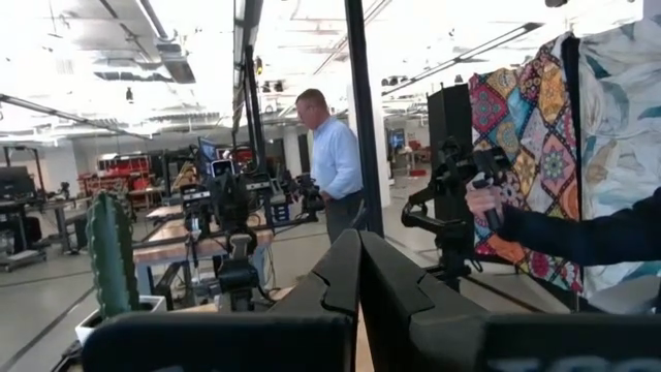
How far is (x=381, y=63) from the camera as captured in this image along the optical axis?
4703 millimetres

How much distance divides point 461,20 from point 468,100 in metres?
1.560

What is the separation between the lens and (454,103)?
9.811ft

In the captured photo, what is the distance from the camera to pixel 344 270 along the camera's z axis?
75 millimetres

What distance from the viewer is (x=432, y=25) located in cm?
405.2

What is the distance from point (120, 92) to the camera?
4.694 meters

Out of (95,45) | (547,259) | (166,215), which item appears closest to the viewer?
(166,215)

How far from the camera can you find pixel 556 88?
203.5 centimetres

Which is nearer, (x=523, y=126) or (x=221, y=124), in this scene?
(x=523, y=126)

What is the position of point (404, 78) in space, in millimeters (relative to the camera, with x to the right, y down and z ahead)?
(1030, -1594, 4808)

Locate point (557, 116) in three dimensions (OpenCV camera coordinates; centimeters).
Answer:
(139.3, -45.0, 205.7)

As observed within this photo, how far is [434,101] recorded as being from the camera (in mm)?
3248

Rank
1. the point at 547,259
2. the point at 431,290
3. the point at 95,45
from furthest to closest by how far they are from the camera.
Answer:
the point at 95,45 → the point at 547,259 → the point at 431,290

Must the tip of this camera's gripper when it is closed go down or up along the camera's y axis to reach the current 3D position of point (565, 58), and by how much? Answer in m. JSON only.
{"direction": "up", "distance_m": 0.774}

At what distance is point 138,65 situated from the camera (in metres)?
4.527

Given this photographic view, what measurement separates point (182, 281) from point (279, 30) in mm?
3366

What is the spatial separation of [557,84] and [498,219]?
182.6cm

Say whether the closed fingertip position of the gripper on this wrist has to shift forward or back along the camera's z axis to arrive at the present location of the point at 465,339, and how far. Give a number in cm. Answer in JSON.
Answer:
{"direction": "back", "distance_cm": 6.8}

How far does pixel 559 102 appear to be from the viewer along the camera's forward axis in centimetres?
202.3

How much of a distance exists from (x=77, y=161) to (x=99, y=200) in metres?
5.293

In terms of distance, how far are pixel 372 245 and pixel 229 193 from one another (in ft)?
2.158

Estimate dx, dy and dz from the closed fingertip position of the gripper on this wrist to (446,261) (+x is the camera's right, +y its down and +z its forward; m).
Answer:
(0.316, 0.190, 0.846)

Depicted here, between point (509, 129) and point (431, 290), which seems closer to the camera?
point (431, 290)

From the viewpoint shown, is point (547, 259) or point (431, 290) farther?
point (547, 259)

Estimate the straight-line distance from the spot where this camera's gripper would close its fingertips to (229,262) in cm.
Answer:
74.1

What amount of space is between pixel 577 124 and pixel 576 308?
1.140m

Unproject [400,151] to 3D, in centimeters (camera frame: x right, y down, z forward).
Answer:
(99.4, -55.1, 494.2)
